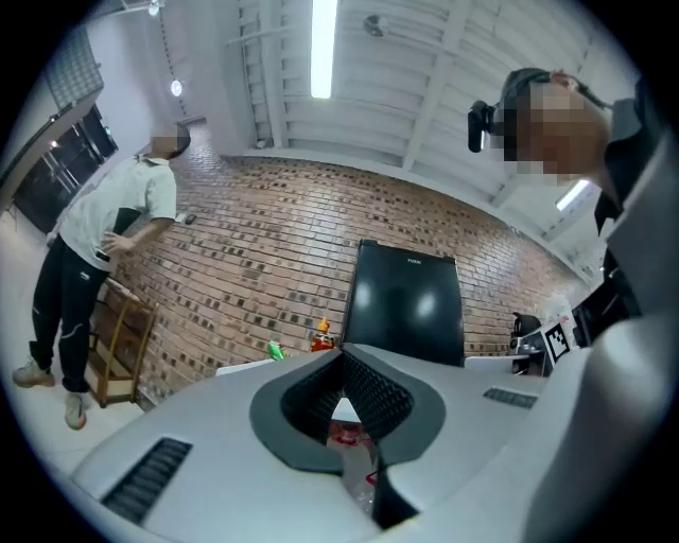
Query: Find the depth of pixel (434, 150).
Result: About 59.7 in.
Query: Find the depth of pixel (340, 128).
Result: About 61.1 in.
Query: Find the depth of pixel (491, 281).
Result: About 43.0 in.
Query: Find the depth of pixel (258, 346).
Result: About 28.6 in.
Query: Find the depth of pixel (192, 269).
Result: About 33.3 in.
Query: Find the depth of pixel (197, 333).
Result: About 27.2 in.
